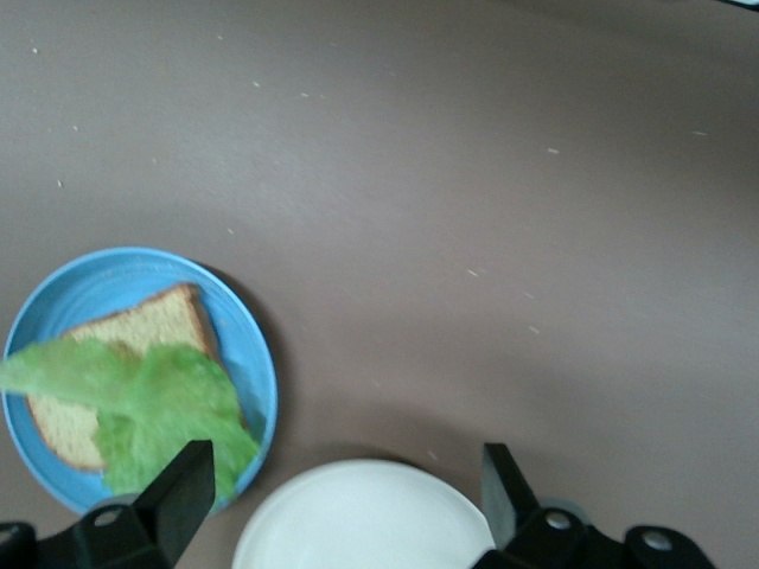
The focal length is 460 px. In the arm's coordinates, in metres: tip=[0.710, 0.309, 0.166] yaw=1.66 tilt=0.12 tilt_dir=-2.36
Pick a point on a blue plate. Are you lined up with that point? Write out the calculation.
Blue plate: at (107, 281)
Going straight down, the gripper lands at: (383, 363)
Error right in the image ≈ -0.199 m
Error up in the image ≈ 0.061 m
Image right, in the arm's axes = (cos(yaw), sin(yaw)) = (cos(1.66), sin(1.66)) = (-0.089, 0.996)
Image up, in the arm's axes = (-sin(yaw), cos(yaw)) = (-0.996, -0.089)
Move = error right * image right + error up * image up = -0.199 * (-0.089, 0.996) + 0.061 * (-0.996, -0.089) = (-0.043, -0.204) m
Goal = tip + move = (0.710, 0.309) + (-0.043, -0.204) = (0.667, 0.105) m
Distance to move = sqrt((-0.043)^2 + (-0.204)^2) = 0.208 m
Lined up (within 0.02 m)? 0.208 >= 0.02, so no
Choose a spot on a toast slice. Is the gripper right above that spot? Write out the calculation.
Toast slice: at (172, 317)
Going straight down, the gripper lands at: (383, 363)
Error right in the image ≈ -0.144 m
Error up in the image ≈ 0.036 m
Image right, in the arm's axes = (cos(yaw), sin(yaw)) = (cos(1.66), sin(1.66)) = (-0.089, 0.996)
Image up, in the arm's axes = (-sin(yaw), cos(yaw)) = (-0.996, -0.089)
Move = error right * image right + error up * image up = -0.144 * (-0.089, 0.996) + 0.036 * (-0.996, -0.089) = (-0.023, -0.147) m
Goal = tip + move = (0.710, 0.309) + (-0.023, -0.147) = (0.687, 0.162) m
Distance to move = sqrt((-0.023)^2 + (-0.147)^2) = 0.149 m
Lined up (within 0.02 m)? 0.149 >= 0.02, so no
